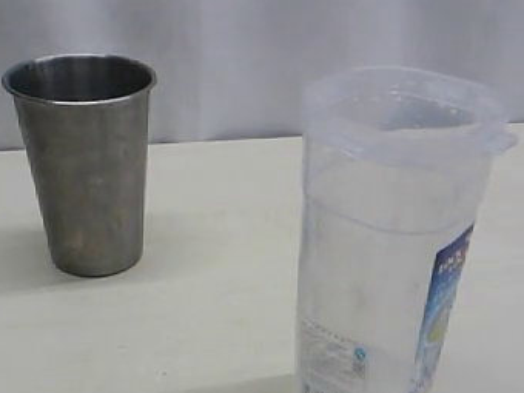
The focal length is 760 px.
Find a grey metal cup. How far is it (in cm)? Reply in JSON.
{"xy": [83, 105], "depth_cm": 42.6}
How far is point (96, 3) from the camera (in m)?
0.607
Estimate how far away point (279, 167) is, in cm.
66.4
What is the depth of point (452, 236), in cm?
30.2
